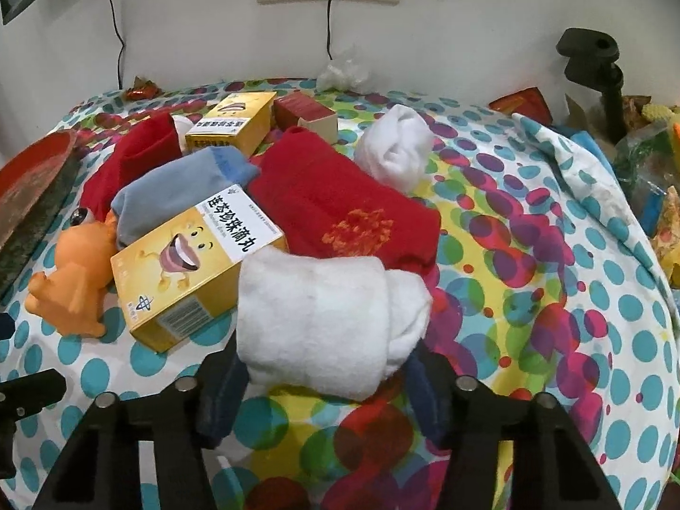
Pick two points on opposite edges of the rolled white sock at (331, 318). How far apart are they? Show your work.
Actual span ≈ 5.1 cm
Edge pixels: (321, 394), (340, 257)
Span in pixels = sqrt((340 - 321)^2 + (394 - 257)^2) = 138 px
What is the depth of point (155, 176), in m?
0.143
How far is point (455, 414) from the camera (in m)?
0.066
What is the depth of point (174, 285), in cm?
11.7
